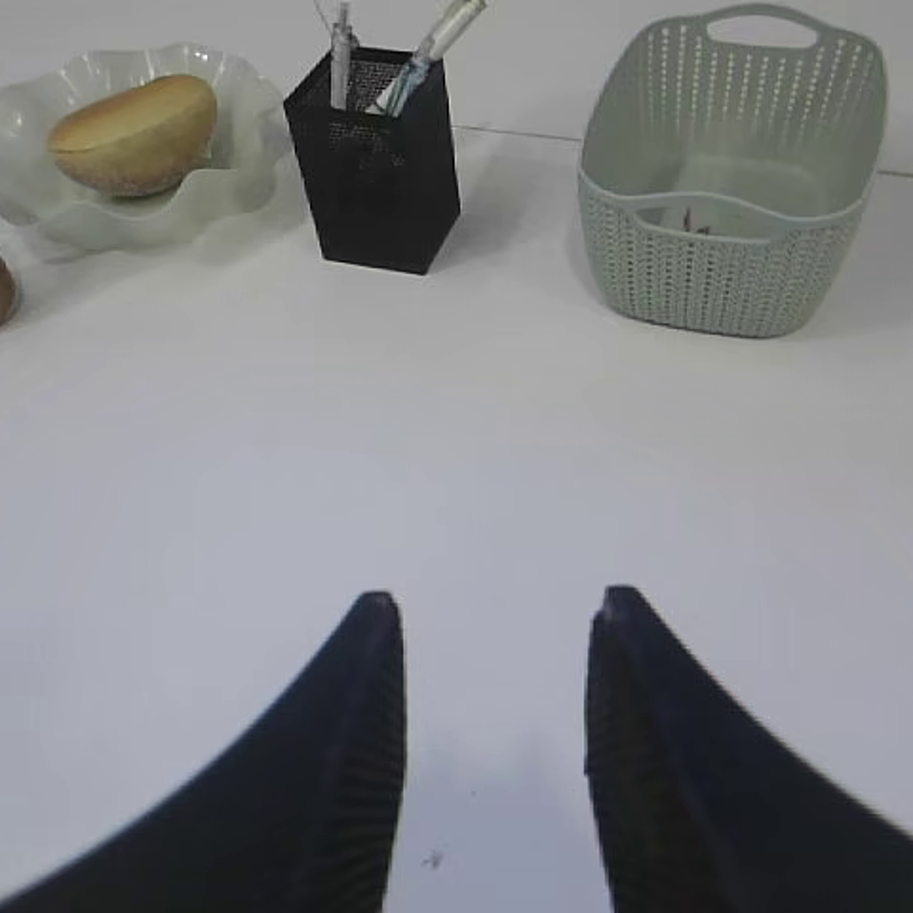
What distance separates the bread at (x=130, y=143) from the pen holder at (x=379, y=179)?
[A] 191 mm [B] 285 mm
[A]
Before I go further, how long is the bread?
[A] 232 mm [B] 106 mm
[B]
